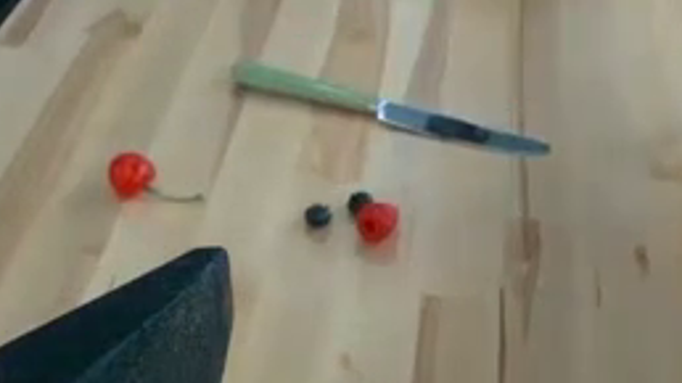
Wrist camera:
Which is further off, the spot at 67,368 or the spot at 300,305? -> The spot at 300,305.
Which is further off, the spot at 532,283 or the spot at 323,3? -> The spot at 323,3.
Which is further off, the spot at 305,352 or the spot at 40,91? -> The spot at 40,91.
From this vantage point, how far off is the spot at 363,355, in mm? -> Around 447 mm.
